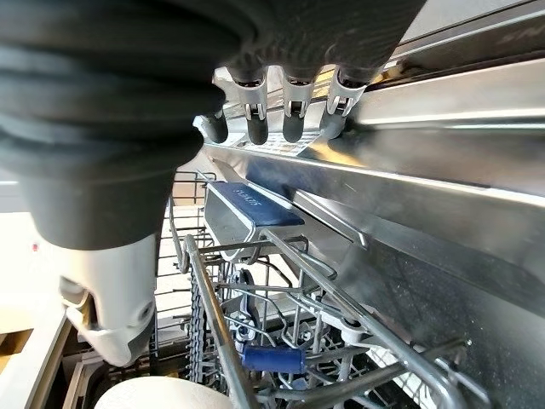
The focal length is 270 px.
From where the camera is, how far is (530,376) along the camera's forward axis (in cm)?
11.5

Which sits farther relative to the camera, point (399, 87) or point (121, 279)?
point (399, 87)

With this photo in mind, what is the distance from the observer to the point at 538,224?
0.076 m

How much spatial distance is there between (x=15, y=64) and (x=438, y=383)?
15.8 centimetres

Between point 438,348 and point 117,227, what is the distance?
149 mm

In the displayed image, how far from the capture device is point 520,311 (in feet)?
0.365

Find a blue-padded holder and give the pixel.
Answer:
(251, 204)

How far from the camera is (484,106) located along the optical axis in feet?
0.350

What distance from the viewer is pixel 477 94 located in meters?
0.109

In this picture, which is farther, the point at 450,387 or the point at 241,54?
the point at 450,387

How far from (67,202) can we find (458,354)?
182 mm

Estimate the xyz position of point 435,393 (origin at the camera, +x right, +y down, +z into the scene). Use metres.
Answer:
(0.072, 0.072, 0.110)

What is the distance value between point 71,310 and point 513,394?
7.64 inches

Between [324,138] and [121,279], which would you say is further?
[324,138]

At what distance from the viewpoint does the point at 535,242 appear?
0.268 feet

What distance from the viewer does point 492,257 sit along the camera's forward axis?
10.8cm

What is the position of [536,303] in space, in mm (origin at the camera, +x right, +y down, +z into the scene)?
(95, 30, 91)

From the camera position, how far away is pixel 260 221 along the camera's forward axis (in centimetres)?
22.9
